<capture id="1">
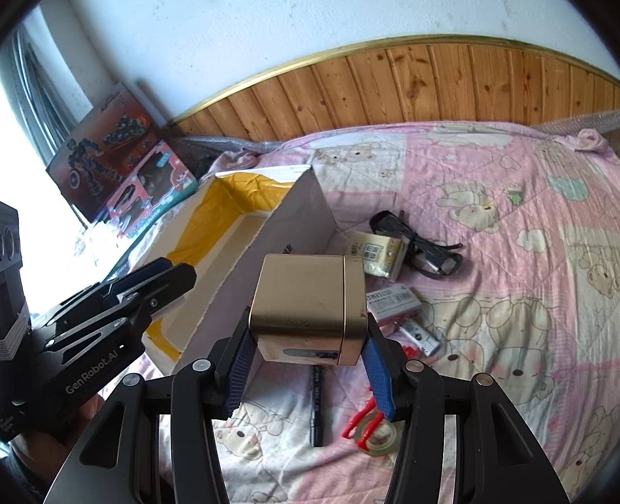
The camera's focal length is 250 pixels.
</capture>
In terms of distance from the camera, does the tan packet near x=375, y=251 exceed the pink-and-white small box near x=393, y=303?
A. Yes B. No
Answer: A.
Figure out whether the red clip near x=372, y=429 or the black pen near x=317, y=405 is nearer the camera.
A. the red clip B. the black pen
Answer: A.
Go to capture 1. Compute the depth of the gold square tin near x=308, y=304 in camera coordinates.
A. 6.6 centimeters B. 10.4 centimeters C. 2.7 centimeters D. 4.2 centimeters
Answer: B.
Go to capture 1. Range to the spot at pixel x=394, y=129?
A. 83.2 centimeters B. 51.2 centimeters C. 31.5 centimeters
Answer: B.
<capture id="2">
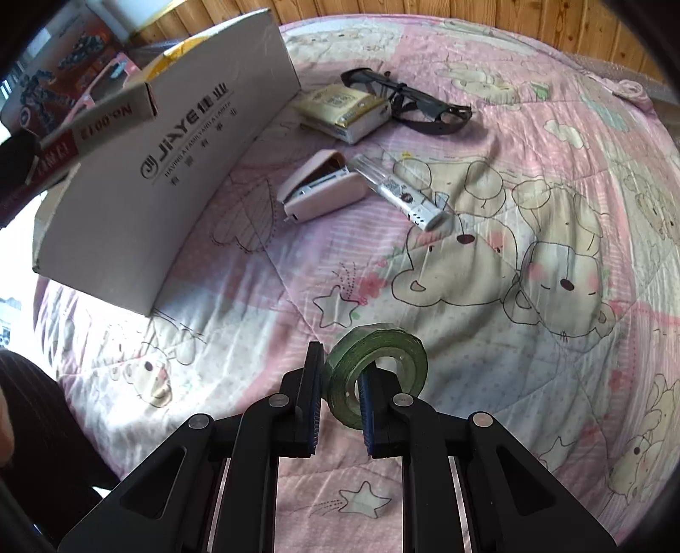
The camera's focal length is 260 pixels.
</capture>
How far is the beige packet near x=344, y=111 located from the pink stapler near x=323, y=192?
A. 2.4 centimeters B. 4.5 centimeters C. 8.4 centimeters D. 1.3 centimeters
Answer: C.
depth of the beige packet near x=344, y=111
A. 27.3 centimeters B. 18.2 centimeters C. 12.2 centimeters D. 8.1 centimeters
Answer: B.
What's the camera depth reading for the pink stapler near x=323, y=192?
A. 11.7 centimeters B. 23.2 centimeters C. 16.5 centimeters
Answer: C.
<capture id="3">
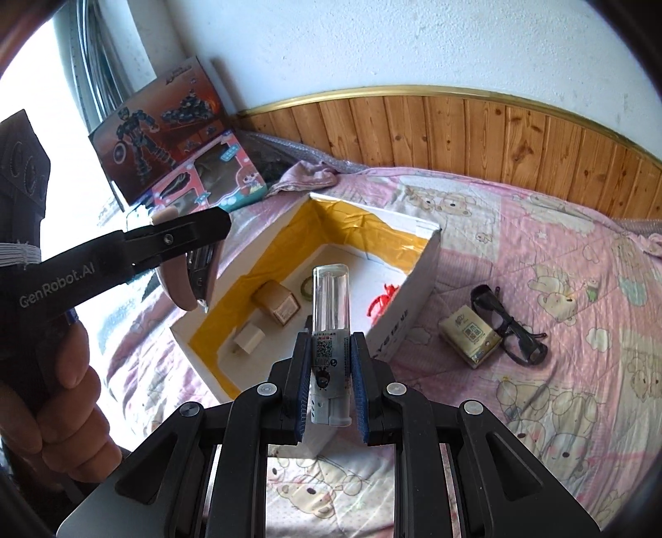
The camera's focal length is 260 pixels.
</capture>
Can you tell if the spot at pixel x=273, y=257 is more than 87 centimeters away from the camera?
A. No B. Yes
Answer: A.
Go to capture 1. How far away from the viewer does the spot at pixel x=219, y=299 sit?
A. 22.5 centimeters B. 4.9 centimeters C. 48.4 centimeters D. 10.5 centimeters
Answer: A.
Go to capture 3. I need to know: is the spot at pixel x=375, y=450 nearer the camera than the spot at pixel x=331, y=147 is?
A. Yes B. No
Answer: A.
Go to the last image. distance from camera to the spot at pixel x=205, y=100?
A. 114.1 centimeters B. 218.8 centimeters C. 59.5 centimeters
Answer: C.
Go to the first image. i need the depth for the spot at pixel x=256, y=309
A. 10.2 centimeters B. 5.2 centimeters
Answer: A.
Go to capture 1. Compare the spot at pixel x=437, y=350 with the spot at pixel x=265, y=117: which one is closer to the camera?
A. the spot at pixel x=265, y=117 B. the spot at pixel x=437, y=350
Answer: B.
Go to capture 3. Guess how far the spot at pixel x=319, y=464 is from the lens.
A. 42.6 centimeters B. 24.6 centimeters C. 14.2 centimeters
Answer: B.
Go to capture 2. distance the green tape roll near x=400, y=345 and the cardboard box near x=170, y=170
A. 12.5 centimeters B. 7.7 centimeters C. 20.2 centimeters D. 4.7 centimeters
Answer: C.
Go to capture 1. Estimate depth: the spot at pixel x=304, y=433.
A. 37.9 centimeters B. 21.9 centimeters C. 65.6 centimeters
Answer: B.
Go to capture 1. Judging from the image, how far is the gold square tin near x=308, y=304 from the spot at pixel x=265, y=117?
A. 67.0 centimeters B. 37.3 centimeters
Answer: A.
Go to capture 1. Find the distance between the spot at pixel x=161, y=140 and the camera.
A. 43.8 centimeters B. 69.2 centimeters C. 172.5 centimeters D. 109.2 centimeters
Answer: B.
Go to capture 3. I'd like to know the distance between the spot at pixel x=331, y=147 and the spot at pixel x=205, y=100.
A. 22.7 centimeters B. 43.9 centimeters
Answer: B.
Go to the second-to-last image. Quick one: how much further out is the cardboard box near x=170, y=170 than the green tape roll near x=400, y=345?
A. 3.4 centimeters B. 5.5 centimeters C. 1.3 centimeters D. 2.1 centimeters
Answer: B.
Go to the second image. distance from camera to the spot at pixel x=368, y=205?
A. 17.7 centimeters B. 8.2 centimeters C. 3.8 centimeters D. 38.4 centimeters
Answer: A.
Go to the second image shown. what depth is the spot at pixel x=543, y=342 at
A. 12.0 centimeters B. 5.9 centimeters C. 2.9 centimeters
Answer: A.
